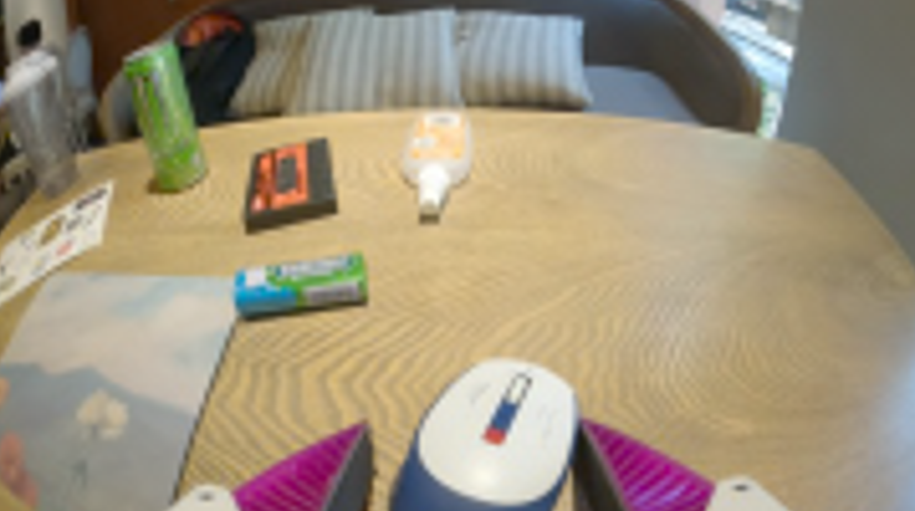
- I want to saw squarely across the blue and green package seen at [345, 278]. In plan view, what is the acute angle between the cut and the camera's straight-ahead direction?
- 8 degrees.
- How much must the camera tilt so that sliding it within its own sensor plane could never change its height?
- 49 degrees.
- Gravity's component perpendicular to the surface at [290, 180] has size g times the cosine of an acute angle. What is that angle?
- 1 degree.
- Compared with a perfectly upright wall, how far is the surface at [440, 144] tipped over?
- 86 degrees.
